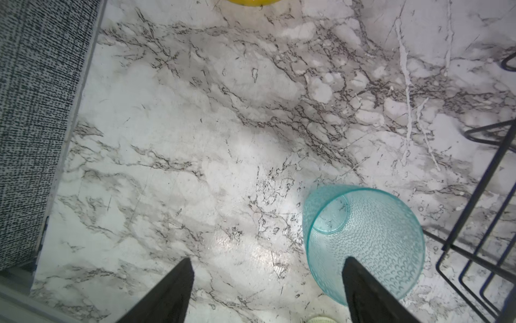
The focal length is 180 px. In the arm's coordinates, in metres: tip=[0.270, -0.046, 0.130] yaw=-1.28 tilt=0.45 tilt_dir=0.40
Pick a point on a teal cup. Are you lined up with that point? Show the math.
Teal cup: at (359, 222)
Spot straight below the gripper: (269, 208)
Error right in the picture ≈ 0.106 m
Error up in the picture ≈ -0.015 m
Picture right, in the arm's axes = (cos(yaw), sin(yaw)) = (cos(-1.28), sin(-1.28)) = (0.287, -0.958)
Picture up, in the arm's axes = (-sin(yaw), cos(yaw)) = (0.958, 0.287)
Move = error right × picture right + error up × picture up = 0.106 × (0.287, -0.958) + (-0.015) × (0.958, 0.287) = (0.016, -0.106) m
Goal = tip + move = (0.270, -0.046) + (0.016, -0.106) = (0.286, -0.152) m
Length of the move = √(0.016² + (-0.106)²) = 0.107 m
Lined up (within 0.02 m)? 0.107 ≥ 0.02, so no
